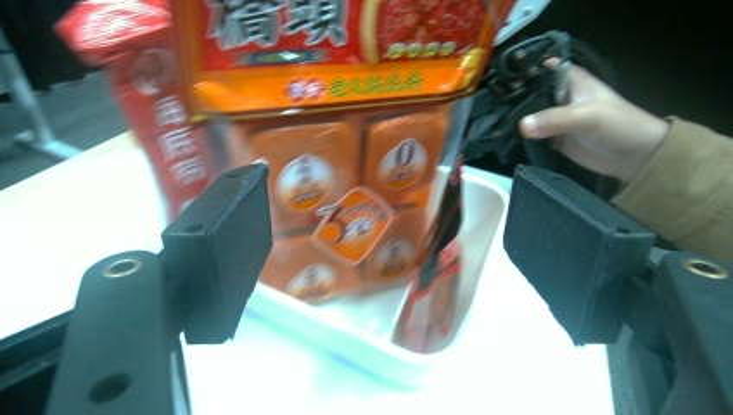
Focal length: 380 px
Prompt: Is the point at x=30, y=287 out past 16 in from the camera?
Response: No

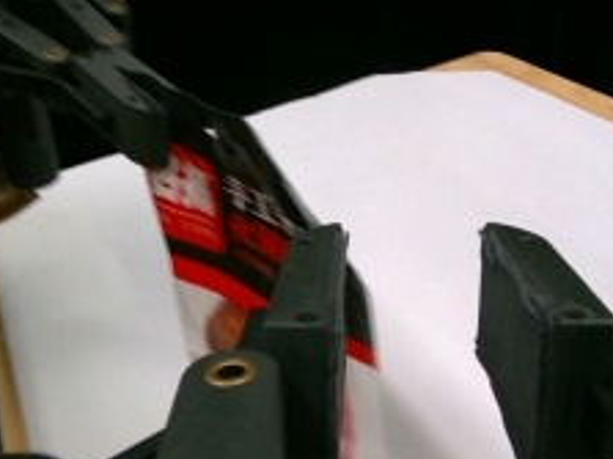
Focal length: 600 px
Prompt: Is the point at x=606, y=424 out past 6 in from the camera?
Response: No

